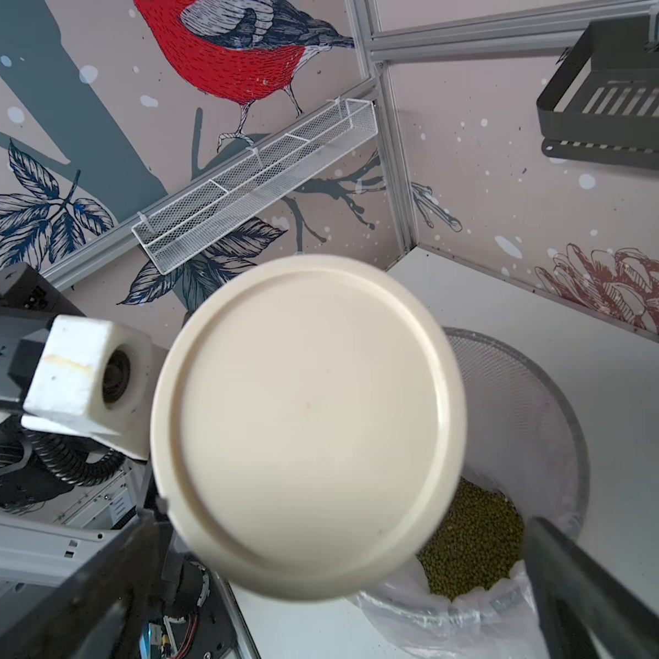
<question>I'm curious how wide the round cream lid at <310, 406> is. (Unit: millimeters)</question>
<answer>Best guess: 80 mm.</answer>
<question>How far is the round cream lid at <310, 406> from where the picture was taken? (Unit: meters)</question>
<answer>I'd estimate 0.097 m.</answer>
